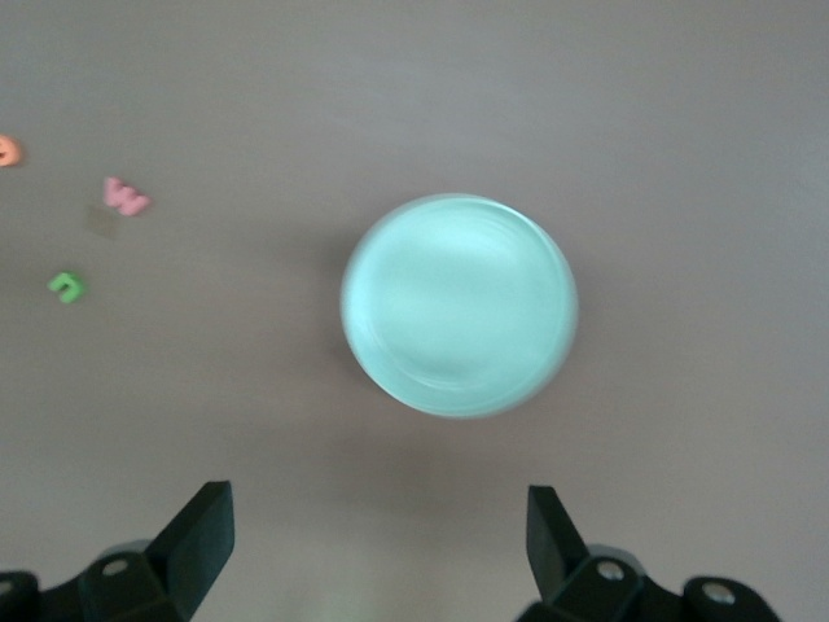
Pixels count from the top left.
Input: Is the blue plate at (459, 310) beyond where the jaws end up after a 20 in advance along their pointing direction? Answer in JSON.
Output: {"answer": false}
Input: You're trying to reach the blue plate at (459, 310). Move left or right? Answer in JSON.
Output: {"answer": "right"}
